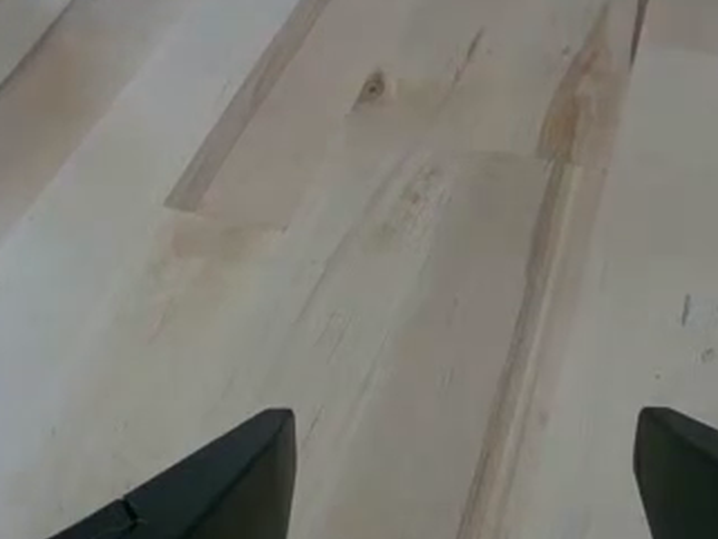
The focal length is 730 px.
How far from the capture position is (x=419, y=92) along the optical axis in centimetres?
24.9

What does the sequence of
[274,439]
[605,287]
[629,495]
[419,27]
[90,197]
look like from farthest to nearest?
[419,27], [90,197], [605,287], [629,495], [274,439]

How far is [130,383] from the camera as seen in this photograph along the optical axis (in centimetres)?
19.4

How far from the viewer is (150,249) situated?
0.222 metres

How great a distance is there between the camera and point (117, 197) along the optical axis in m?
0.238

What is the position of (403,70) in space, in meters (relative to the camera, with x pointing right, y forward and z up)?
(0.016, 0.257, 0.069)

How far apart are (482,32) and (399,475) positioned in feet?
0.555

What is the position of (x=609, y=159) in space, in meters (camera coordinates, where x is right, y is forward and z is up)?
(0.076, 0.218, 0.033)

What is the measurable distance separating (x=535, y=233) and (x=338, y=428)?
0.079m

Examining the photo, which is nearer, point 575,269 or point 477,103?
point 575,269

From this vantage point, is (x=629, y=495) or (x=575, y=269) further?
(x=575, y=269)

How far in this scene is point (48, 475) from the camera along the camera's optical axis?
0.181m

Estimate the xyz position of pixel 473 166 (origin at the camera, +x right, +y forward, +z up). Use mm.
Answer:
(36, 225, 32)

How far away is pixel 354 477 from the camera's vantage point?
0.553ft

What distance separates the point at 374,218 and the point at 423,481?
0.083 m

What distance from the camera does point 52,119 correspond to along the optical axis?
267mm

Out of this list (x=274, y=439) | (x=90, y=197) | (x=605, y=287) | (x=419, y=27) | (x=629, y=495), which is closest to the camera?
(x=274, y=439)

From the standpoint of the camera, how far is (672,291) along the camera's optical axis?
0.611 ft

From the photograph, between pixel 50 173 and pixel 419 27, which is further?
pixel 419 27

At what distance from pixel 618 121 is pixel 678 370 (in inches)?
3.55

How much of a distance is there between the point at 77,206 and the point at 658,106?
7.42 inches

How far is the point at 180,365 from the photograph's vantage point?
0.195m

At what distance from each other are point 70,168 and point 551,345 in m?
0.168
